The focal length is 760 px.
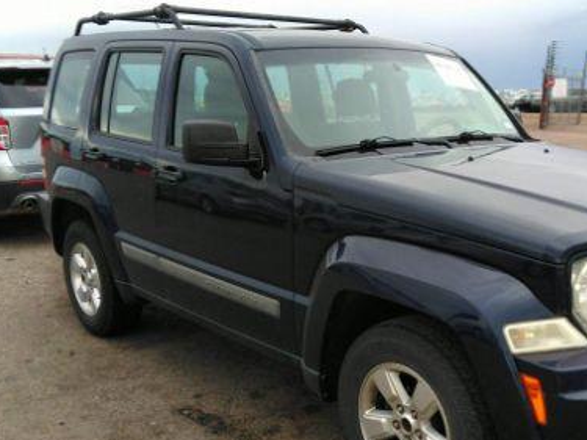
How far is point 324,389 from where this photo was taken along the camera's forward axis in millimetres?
3195

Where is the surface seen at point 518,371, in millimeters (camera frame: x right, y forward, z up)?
(697, 2280, -469)

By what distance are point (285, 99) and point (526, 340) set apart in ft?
5.54

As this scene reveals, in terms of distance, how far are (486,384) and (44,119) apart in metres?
4.16

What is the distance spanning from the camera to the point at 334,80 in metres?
3.70

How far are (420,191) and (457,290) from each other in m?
0.50

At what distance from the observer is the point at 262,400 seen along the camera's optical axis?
4000mm

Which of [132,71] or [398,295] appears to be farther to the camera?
[132,71]

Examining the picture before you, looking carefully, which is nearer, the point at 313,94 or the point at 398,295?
the point at 398,295

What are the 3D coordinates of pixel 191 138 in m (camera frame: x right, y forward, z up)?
(-0.42, 3.25, 0.33)

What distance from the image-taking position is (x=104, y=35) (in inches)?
193

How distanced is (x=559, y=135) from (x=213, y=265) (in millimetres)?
22566

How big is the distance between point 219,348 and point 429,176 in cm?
228

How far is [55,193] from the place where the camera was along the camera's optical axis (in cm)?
513

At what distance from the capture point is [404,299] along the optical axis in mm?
2591

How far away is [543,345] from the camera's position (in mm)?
2310

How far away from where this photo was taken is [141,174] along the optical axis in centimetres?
423

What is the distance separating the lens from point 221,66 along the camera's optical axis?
375 centimetres

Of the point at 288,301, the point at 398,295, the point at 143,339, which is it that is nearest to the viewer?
the point at 398,295

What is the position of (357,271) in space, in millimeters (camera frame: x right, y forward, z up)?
(237, 2794, -191)

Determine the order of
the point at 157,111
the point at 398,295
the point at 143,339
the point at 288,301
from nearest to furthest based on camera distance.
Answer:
1. the point at 398,295
2. the point at 288,301
3. the point at 157,111
4. the point at 143,339

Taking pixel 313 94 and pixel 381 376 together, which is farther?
pixel 313 94

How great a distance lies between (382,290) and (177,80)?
1.90 meters
